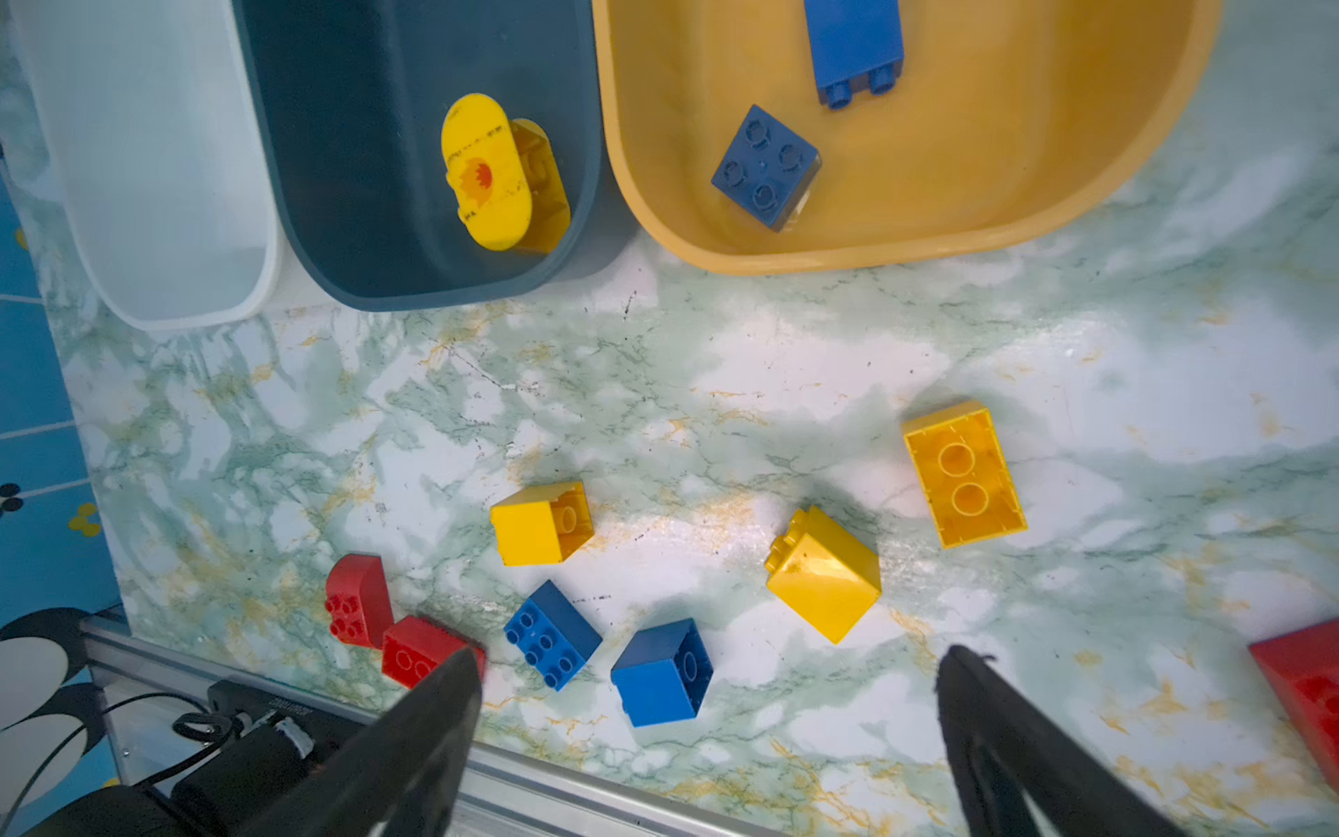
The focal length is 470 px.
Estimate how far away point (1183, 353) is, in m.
0.175
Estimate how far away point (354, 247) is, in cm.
22.7
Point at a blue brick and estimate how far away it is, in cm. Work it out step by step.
Pixel: (769, 167)
Edge pixels: (730, 145), (803, 193)
Size in the image = √((803 − 730)² + (193 − 145)²) = 87 px
Actual size ≈ 3.5 cm
Depth = focal length × actual size / size in the image = 470 × 3.5 / 87 = 18.9 cm
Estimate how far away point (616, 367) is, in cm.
24.7
